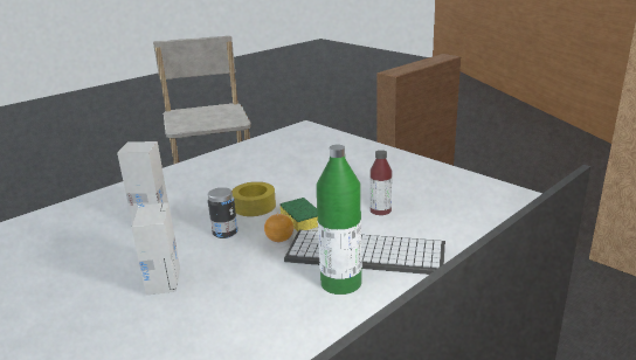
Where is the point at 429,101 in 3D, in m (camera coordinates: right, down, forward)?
(0.547, -0.386, 2.751)

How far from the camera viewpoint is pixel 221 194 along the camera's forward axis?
136.7 cm

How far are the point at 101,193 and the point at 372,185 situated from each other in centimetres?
79.4

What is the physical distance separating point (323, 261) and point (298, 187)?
51.9 cm

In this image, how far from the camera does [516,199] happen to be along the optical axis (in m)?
1.52

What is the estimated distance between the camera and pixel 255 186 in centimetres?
157.0

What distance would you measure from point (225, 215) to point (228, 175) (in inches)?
15.38

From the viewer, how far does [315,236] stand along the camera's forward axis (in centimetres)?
135.8

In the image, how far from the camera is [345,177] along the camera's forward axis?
42.42 inches

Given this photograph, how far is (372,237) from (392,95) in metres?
1.35

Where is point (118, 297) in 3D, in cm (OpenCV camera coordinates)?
(-41.4, 24.5, 120.3)

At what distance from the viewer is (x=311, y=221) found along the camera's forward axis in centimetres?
141.6

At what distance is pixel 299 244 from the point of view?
1.33m

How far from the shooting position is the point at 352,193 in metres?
1.08

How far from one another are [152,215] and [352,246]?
1.350 feet

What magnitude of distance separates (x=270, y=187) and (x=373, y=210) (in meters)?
0.29

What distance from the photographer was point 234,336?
1.07 meters

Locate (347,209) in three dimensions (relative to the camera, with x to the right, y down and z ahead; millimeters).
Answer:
(58, 58, 1090)
